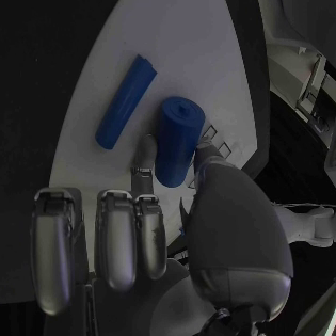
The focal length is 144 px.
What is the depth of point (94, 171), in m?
0.111
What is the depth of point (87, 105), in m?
0.078
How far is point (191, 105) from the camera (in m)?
0.103
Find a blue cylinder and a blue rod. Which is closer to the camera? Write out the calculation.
Blue cylinder: pixel (176, 141), depth ≈ 10.2 cm
Blue rod: pixel (125, 101), depth ≈ 8.1 cm
Compare the depths: 8.1 < 10.2
Closer to the camera: blue rod
